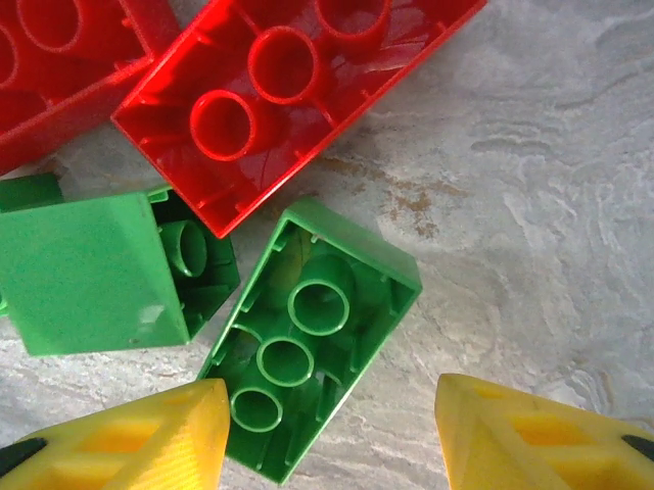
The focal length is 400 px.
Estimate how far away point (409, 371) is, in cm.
11.1
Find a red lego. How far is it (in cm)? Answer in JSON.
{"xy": [264, 79], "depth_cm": 7.6}
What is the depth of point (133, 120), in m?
0.077
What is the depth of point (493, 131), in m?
0.090
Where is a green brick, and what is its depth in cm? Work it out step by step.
Location: (273, 346)
Edges: (234, 458), (364, 230)
Apparent size = √((364 - 234)² + (458 - 230)²) = 262 px
Actual size ≈ 6.4 cm
Depth = focal length × actual size / apparent size = 400 × 6.4 / 262 = 9.8 cm
